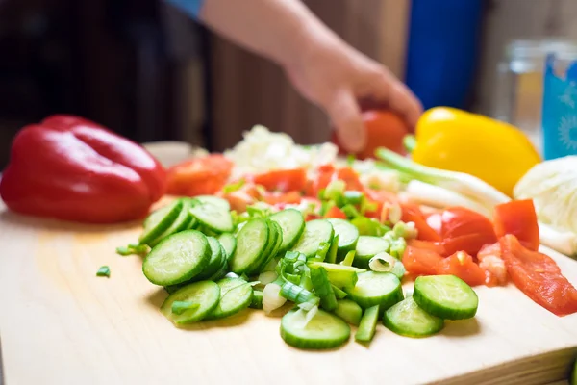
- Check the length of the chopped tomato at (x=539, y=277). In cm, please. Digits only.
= 6.5
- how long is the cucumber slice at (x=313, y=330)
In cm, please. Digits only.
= 3.8
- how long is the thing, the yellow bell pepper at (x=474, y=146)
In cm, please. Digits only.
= 10.6
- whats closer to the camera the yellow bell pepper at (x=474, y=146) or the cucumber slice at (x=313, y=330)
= cucumber slice
